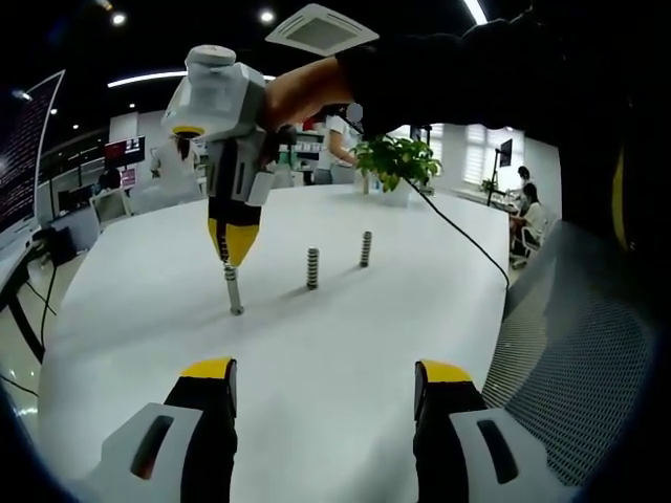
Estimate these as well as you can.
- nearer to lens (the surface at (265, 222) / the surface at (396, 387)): the surface at (396, 387)
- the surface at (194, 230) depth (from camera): 515 millimetres
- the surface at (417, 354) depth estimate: 197 millimetres
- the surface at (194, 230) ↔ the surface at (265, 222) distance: 203 millimetres
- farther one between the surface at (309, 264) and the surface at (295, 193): the surface at (295, 193)
